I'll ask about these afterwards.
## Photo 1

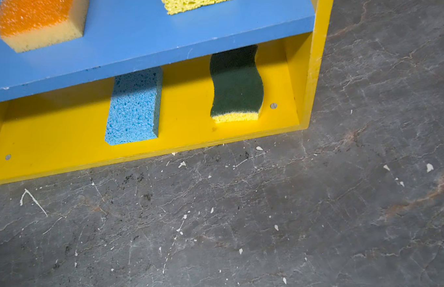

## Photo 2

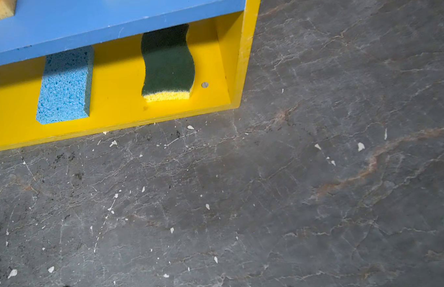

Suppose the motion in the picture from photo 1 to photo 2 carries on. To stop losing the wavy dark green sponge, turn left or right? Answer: left
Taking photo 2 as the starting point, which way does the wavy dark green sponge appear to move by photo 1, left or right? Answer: right
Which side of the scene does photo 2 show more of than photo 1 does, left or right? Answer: right
